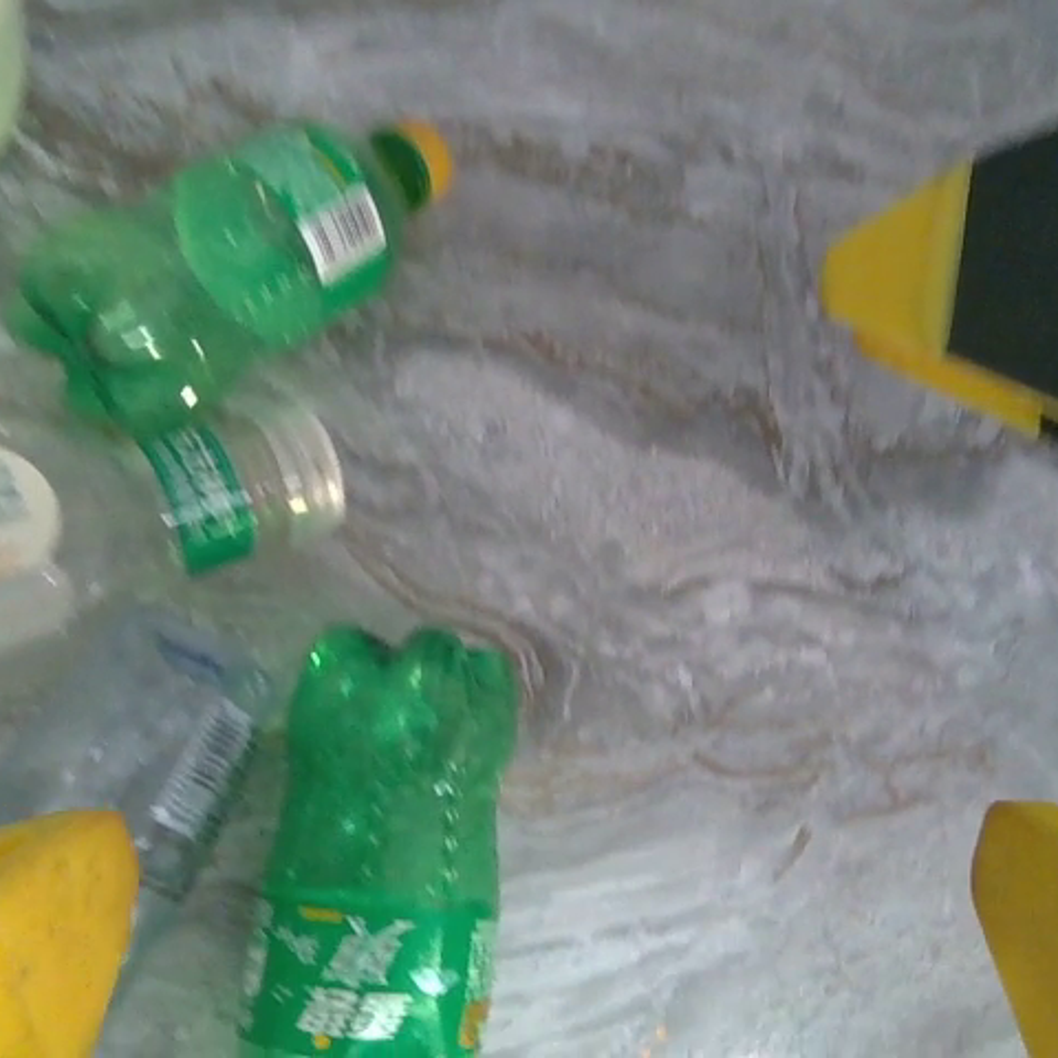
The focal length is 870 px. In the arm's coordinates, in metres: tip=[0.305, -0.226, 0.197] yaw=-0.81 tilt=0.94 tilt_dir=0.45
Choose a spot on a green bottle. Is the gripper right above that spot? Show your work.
Green bottle: at (378, 913)
Going straight down, the gripper lands at: (349, 890)
Gap right in the picture ≈ 0.006 m
Gap up in the picture ≈ -0.005 m
Picture right, in the arm's axes = (cos(yaw), sin(yaw)) = (cos(-0.81), sin(-0.81)) = (0.689, -0.724)
Picture up, in the arm's axes = (-sin(yaw), cos(yaw)) = (0.724, 0.689)
Move = gap right × picture right + gap up × picture up = 0.006 × (0.689, -0.724) + (-0.005) × (0.724, 0.689) = (0.001, -0.008) m
Target = tip + move = (0.305, -0.226) + (0.001, -0.008) = (0.306, -0.234) m
Distance to move = √(0.001² + (-0.008)²) = 0.008 m
Lined up (within 0.02 m)? 0.008 < 0.02, so yes
